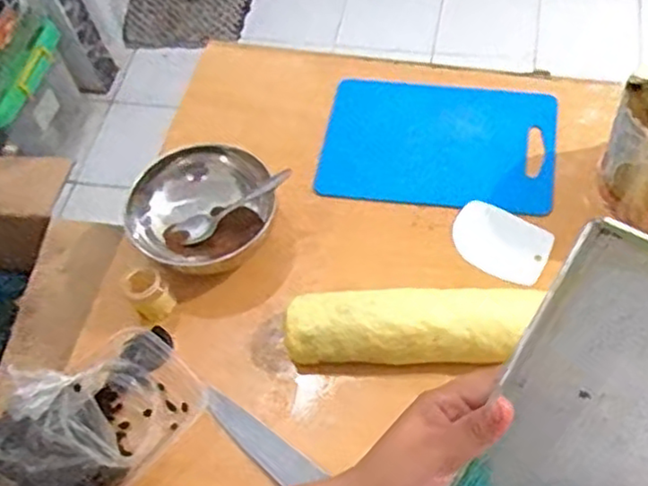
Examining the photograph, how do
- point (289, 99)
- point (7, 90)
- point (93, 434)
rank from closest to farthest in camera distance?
point (93, 434) < point (289, 99) < point (7, 90)

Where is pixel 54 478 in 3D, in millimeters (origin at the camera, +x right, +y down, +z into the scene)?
(-254, 225, 640)

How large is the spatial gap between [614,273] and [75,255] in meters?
0.715

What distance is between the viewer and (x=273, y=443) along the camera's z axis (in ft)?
2.323

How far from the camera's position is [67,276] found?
2.865 ft

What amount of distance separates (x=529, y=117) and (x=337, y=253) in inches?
12.44

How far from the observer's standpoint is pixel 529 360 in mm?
372

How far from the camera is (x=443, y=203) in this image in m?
0.849

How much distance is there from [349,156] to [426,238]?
0.516 ft

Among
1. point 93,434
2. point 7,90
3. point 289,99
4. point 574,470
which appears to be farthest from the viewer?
point 7,90

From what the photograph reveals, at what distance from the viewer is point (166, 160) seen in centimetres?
84.1

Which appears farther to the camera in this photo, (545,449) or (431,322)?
(431,322)

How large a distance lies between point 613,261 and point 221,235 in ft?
1.783

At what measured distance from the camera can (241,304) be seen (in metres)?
0.786

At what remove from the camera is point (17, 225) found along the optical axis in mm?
953

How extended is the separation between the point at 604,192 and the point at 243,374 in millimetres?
477

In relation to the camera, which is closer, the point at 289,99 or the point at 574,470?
the point at 574,470

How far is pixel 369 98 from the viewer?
93.6 cm

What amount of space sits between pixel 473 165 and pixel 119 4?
1.666 meters

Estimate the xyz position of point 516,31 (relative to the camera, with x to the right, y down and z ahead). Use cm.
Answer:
(60.2, -64.1, 212.1)

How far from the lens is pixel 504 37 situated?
2.119 metres

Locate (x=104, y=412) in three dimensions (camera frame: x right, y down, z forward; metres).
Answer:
(-0.231, 0.183, 0.721)

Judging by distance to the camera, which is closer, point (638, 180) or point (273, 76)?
point (638, 180)
